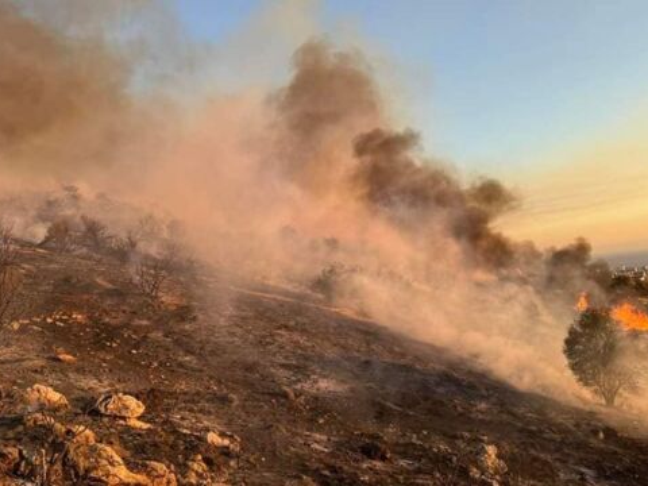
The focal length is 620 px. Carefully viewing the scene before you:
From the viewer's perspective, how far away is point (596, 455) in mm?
16366

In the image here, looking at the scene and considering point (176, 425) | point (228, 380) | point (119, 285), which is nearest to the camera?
point (176, 425)

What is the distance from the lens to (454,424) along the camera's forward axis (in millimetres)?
16948

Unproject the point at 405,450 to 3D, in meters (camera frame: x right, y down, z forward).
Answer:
(1.83, 4.66, 14.02)

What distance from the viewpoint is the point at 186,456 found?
36.5 ft

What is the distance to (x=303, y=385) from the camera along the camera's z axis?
58.9 feet

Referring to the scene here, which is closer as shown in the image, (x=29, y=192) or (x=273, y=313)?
(x=273, y=313)

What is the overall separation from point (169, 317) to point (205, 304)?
10.7 ft

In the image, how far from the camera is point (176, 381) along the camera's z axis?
16.1 metres

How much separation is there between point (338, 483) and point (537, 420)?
9.67 meters

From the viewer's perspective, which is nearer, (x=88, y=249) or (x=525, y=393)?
(x=525, y=393)

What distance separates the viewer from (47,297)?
73.0ft

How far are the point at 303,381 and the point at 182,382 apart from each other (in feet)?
12.5

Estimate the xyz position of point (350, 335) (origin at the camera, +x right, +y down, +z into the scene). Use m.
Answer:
(1.06, 3.76, 25.26)

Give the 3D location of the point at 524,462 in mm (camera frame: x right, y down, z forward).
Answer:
(4713, 5172, 14850)

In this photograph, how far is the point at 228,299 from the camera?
91.3 feet

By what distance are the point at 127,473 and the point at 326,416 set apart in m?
6.76

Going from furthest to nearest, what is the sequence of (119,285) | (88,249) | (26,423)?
(88,249)
(119,285)
(26,423)

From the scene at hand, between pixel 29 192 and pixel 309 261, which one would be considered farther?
pixel 29 192

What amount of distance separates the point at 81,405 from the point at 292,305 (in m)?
16.9

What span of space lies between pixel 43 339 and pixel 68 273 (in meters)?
9.38

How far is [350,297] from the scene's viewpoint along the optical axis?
112 feet

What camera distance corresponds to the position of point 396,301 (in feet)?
114
